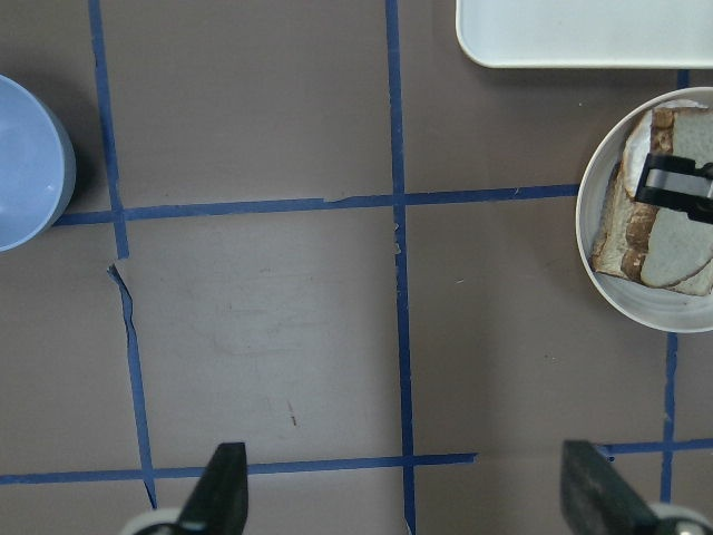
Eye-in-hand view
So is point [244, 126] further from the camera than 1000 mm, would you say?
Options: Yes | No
No

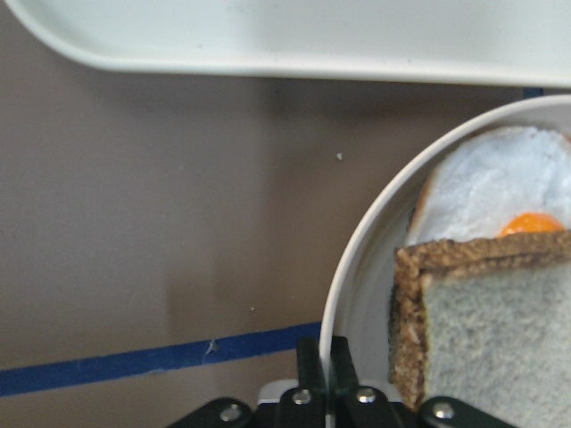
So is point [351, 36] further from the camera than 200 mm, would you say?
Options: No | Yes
No

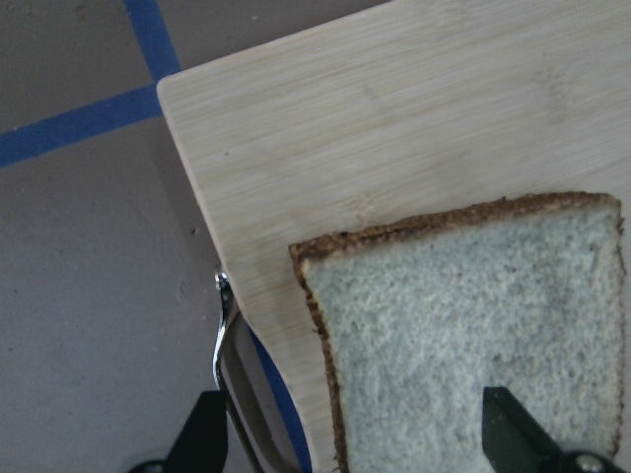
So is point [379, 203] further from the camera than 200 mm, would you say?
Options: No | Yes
No

